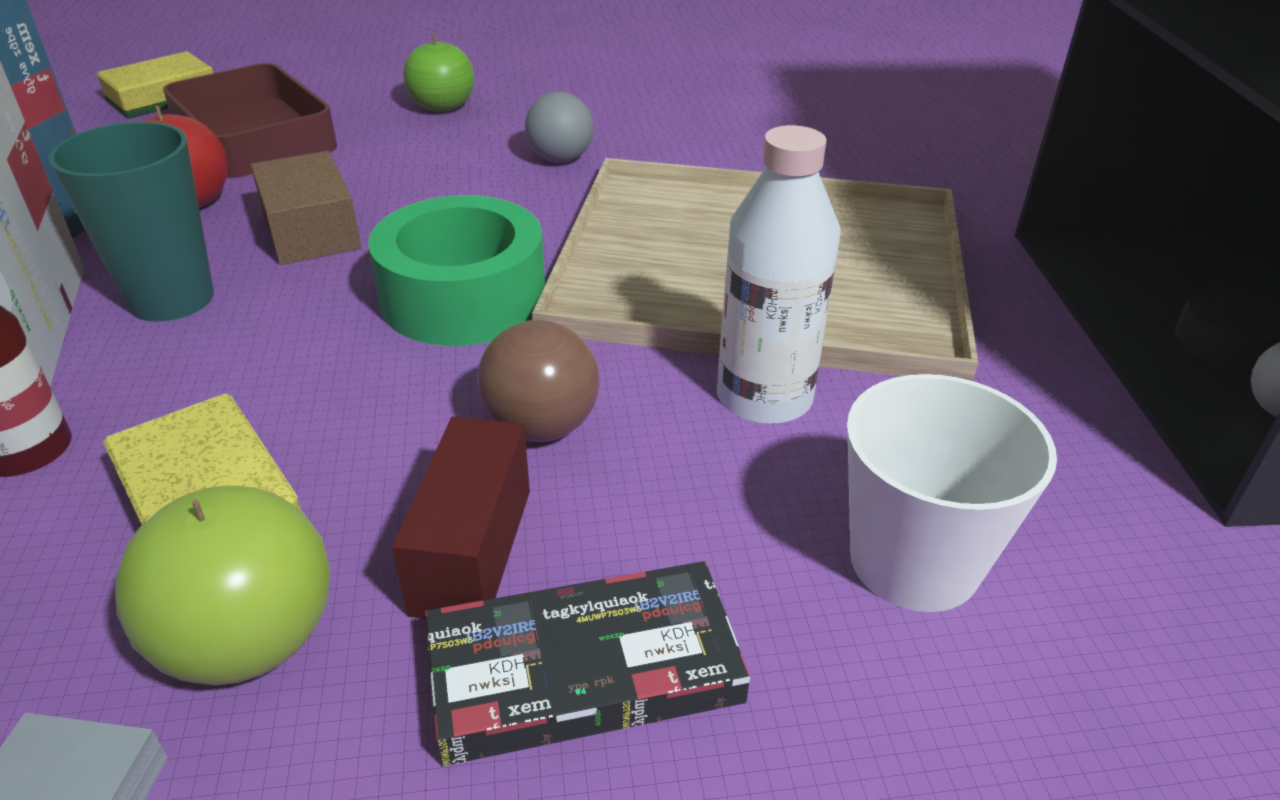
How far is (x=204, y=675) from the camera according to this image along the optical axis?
15.16 inches

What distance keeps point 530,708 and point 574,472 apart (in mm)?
160

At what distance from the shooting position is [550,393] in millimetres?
500

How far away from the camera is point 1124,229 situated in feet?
2.382

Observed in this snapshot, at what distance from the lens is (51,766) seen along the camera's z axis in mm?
365

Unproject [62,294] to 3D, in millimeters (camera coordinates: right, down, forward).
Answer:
(-372, -68, 623)

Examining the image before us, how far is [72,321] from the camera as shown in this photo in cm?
62.7

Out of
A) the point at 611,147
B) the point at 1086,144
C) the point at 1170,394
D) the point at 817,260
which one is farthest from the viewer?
the point at 611,147

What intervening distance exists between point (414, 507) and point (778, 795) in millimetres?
197

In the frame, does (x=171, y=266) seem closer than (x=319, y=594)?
No

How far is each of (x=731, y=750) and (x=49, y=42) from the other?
41.38 inches

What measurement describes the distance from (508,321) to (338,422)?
0.125 m

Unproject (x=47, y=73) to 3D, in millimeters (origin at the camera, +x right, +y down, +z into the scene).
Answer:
(-405, -223, 661)

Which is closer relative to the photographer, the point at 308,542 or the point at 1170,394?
the point at 308,542

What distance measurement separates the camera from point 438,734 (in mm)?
378

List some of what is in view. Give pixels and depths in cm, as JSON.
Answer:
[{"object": "sponge", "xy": [147, 82], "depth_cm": 87.1}, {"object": "block", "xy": [463, 516], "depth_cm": 43.2}]

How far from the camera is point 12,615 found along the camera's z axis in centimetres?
44.5

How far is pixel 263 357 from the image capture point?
600 millimetres
